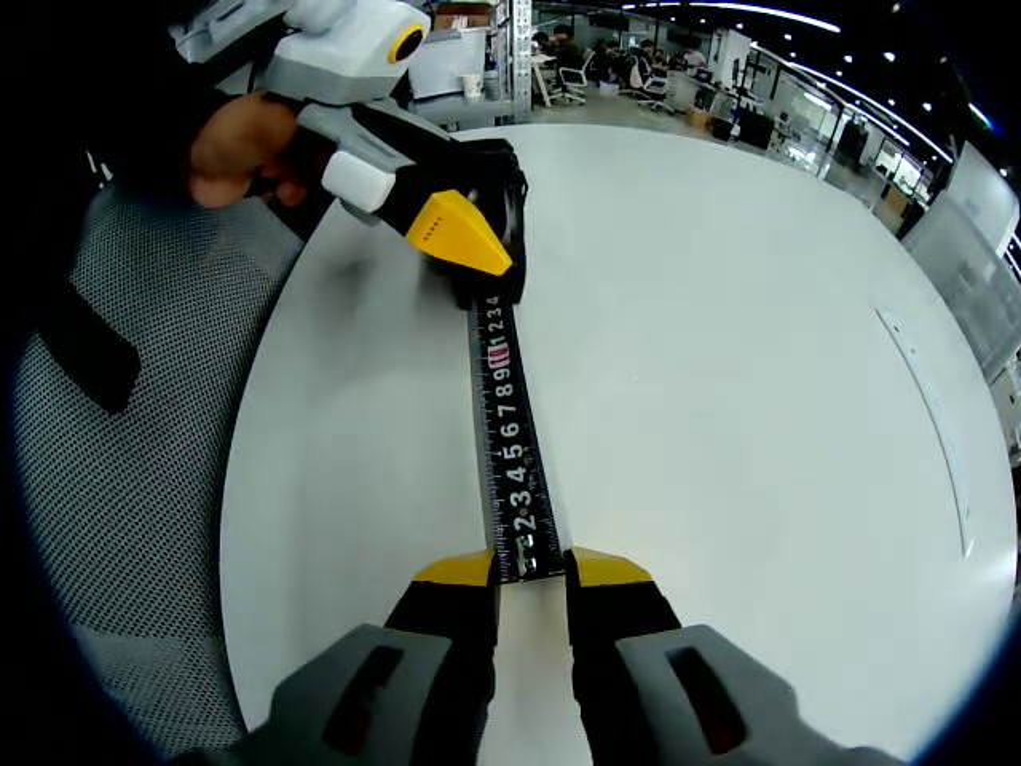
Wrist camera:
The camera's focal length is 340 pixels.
**Question:** Estimate the tape measure's real width, not how big it looks in the image.
**Answer:** 24 mm

**Question:** Guess how far the tape measure is from the lens.
**Answer:** 124 mm

